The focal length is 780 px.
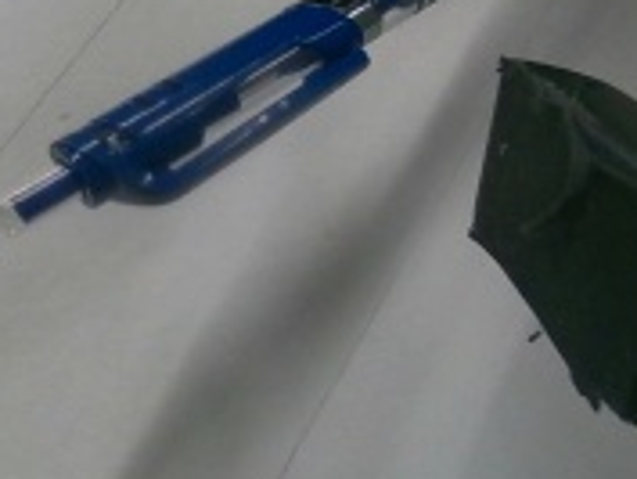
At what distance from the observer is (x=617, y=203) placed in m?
0.091

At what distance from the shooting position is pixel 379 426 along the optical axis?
0.151m

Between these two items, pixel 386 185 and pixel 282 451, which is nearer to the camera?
pixel 282 451

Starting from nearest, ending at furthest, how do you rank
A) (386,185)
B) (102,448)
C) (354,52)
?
(354,52) → (102,448) → (386,185)

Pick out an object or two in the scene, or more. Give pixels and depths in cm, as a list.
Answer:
- blue pen (228,106): 11.2 cm

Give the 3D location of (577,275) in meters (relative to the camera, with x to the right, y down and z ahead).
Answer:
(0.030, 0.004, 0.099)

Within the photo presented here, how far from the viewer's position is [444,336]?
0.517 ft

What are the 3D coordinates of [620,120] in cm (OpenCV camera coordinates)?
(3.4, -1.4, 9.7)

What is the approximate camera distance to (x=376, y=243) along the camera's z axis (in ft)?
0.542

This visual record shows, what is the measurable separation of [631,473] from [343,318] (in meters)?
0.055

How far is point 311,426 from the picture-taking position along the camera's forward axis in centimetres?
15.0

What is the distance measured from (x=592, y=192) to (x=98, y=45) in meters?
0.131

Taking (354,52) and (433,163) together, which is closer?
(354,52)

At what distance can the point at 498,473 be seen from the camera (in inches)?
5.81

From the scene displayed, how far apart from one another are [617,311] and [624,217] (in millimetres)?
10

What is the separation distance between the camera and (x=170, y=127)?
108mm

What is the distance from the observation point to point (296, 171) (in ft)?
0.563

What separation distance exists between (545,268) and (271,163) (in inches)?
3.16
